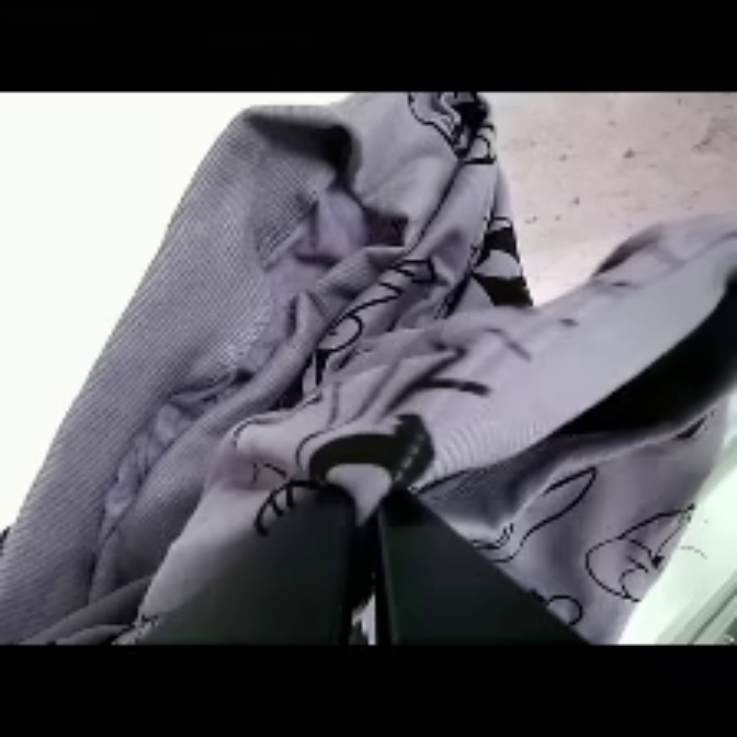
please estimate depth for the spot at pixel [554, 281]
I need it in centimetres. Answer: About 43.2 centimeters.
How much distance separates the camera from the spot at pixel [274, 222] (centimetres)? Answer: About 34.7 centimeters.
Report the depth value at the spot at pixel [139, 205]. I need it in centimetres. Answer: About 31.5 centimeters.
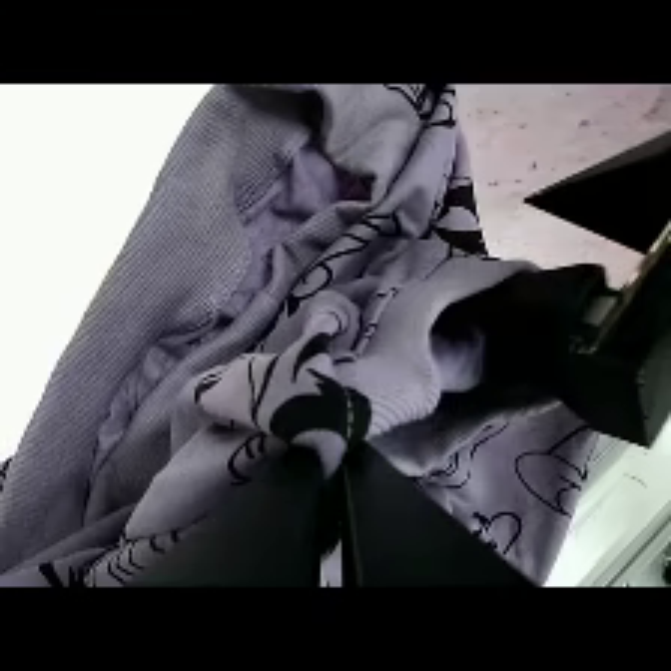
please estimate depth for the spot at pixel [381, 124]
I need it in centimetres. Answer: About 36.2 centimeters.
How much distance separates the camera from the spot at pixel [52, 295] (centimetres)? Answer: About 30.6 centimeters.
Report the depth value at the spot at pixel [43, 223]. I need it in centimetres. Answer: About 29.9 centimeters.
